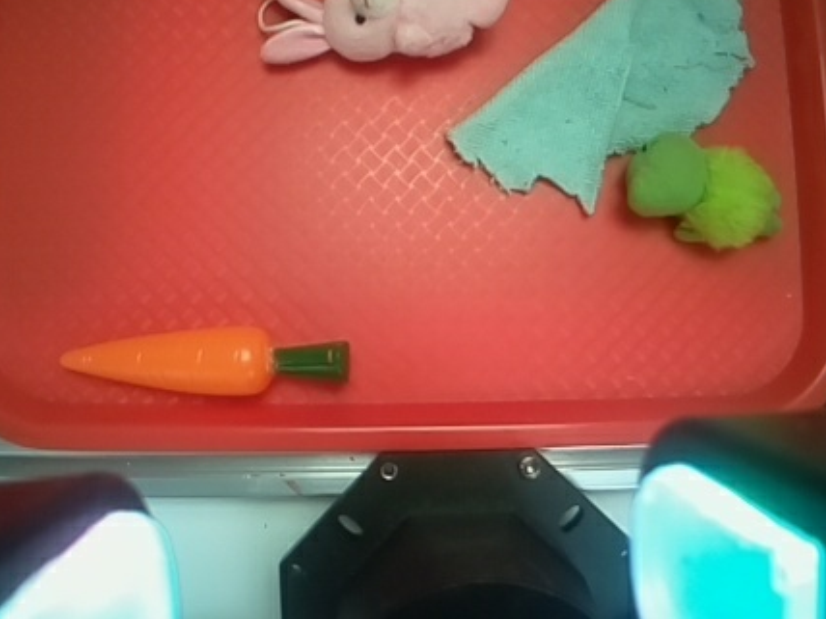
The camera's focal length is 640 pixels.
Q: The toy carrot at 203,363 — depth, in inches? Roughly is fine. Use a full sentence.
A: The camera sees the toy carrot at 203,363 at a depth of 10in.
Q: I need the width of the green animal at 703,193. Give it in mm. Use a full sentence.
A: To fit around the green animal at 703,193, the fingers should spread 42mm.
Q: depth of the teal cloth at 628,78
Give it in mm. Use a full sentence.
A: From the lens, the teal cloth at 628,78 is about 291mm away.
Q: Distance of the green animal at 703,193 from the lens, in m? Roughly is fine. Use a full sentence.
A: The estimated depth of the green animal at 703,193 from the camera is 0.26m.
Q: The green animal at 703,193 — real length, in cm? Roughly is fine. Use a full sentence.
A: A ruler laid along the green animal at 703,193 would read about 7cm.
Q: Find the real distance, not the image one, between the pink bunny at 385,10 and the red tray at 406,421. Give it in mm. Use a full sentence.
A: The 3D distance between the pink bunny at 385,10 and the red tray at 406,421 comes to 173mm.
